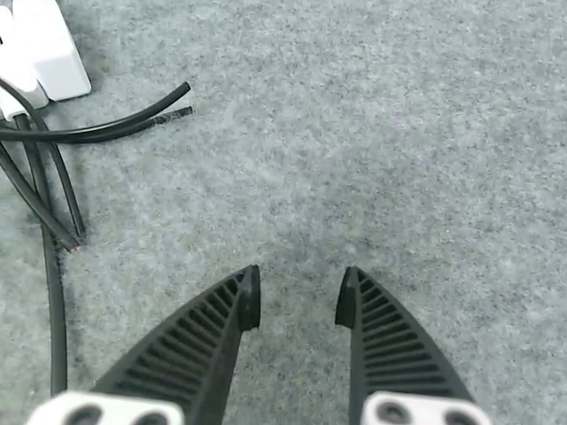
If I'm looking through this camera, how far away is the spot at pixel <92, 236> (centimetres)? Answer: 18.0 centimetres
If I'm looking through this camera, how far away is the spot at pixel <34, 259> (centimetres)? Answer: 17.3 centimetres
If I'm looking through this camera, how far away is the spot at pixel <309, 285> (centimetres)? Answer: 17.8 centimetres
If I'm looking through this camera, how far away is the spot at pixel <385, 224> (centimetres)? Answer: 19.3 centimetres
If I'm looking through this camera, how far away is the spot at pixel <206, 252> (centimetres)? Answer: 18.1 centimetres
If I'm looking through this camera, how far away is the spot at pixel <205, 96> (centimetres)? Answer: 21.3 centimetres
